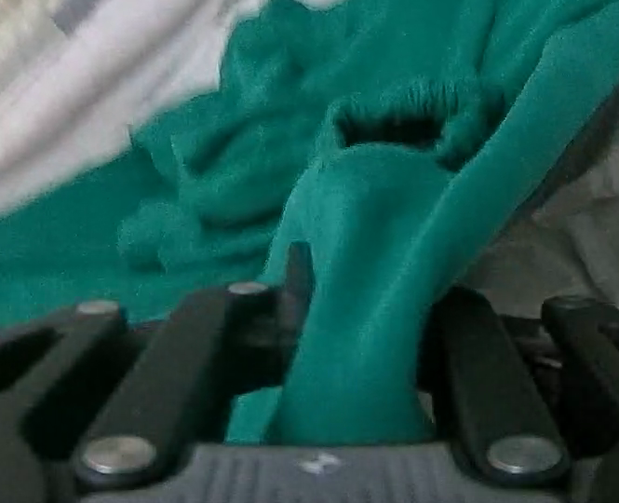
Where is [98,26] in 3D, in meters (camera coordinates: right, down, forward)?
(-0.279, -0.284, 0.835)

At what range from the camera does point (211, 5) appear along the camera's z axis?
2.722 feet

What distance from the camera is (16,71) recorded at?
3.150 ft

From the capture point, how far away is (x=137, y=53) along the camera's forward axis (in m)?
0.820

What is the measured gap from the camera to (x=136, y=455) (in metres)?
0.062

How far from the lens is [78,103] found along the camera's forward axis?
813mm

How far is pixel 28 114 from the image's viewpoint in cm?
80.8

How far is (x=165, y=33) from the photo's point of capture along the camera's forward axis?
32.44 inches

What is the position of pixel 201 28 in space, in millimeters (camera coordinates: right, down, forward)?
(-139, -279, 831)

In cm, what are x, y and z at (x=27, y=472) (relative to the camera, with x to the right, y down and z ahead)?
(-2.5, 2.1, 5.7)

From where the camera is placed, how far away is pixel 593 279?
0.344 metres

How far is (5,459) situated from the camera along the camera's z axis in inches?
2.28
